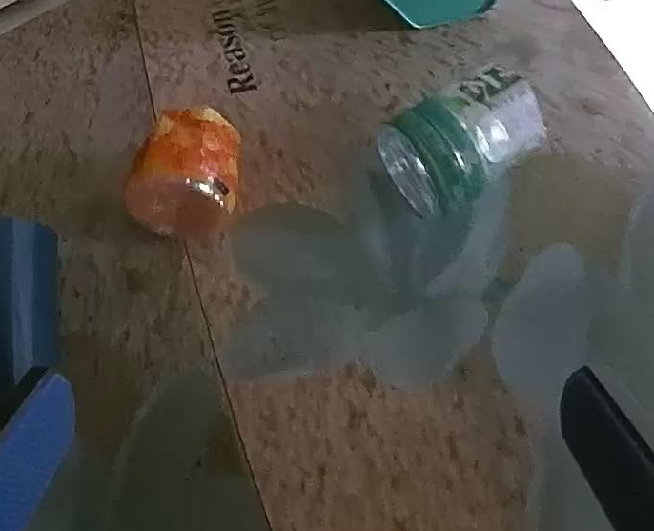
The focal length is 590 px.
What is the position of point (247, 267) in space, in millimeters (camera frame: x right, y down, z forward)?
(-47, 1, 346)

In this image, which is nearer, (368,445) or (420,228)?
(368,445)

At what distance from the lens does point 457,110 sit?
29.3 cm

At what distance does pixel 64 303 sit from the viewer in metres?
0.353

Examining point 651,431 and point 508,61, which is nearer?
point 651,431

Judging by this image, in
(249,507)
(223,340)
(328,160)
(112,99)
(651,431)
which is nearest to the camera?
(651,431)

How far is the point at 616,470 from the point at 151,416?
28.4cm

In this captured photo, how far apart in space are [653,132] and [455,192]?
167mm

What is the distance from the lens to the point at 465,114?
29.1cm

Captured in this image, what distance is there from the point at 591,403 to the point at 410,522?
216 millimetres

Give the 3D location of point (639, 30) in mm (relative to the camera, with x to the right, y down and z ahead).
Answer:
(787, -565, 1225)

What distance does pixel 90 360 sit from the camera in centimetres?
33.8

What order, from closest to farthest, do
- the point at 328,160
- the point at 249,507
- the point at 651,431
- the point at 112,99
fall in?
the point at 651,431 < the point at 249,507 < the point at 328,160 < the point at 112,99

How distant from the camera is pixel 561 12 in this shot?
15.05 inches

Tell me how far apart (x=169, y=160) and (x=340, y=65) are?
15.1 cm

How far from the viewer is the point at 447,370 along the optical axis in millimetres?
312

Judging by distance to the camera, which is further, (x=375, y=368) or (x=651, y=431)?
(x=375, y=368)

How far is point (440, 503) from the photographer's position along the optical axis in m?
0.288

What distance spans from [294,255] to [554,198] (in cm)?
16.2

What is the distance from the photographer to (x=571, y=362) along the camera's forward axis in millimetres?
303

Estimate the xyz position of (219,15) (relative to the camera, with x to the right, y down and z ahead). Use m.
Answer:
(-0.084, -0.192, 0.418)

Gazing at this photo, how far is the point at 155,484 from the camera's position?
0.309m

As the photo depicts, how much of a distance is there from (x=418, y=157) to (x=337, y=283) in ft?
0.292
